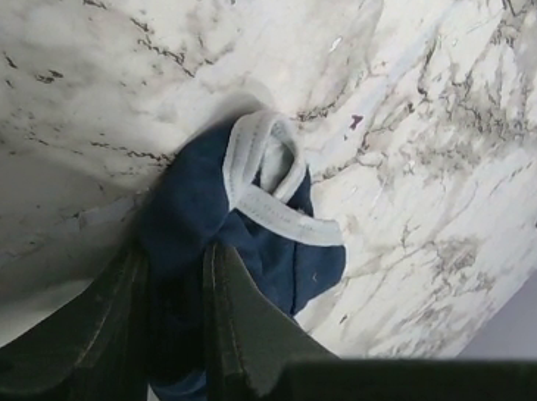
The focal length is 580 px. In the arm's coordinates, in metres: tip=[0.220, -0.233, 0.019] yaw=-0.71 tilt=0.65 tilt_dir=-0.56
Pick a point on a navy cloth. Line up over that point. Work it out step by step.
Navy cloth: pixel (189, 216)
Going straight down, the gripper lands at: (178, 256)
Offset right in the image ≈ 0.002 m
Offset up in the image ≈ 0.014 m
Image right, in the arm's axes = (cos(yaw), sin(yaw)) = (cos(-0.71), sin(-0.71)) = (0.758, -0.652)
Image up, in the arm's axes = (-sin(yaw), cos(yaw)) = (0.652, 0.758)
Move = offset right × image right + offset up × image up = 0.002 × (0.758, -0.652) + 0.014 × (0.652, 0.758) = (0.011, 0.009) m
Goal = tip + move = (0.220, -0.233) + (0.011, 0.009) = (0.231, -0.224) m
Distance to move = √(0.011² + 0.009²) = 0.014 m
Lined up to begin with (within 0.02 m)? 0.014 < 0.02, so yes
